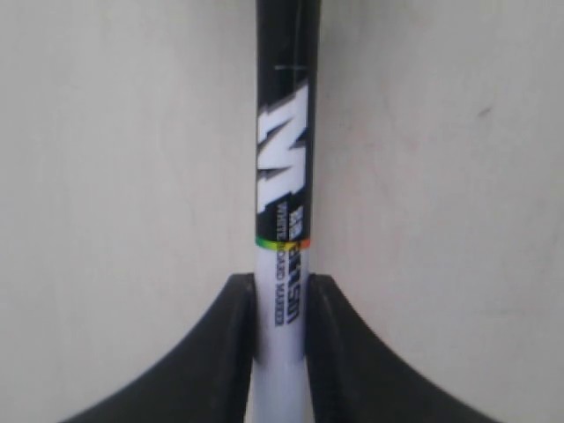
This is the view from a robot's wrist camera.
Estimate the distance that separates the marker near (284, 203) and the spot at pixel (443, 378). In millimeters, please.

about 93 millimeters

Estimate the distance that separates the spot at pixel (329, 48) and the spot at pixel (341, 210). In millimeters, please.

about 49 millimeters

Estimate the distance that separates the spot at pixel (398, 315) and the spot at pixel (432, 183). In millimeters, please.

about 47 millimeters

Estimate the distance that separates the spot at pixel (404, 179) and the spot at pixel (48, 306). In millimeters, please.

about 187 millimeters

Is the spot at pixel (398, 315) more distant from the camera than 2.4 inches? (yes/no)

yes

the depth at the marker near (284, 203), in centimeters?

about 9.3 centimeters

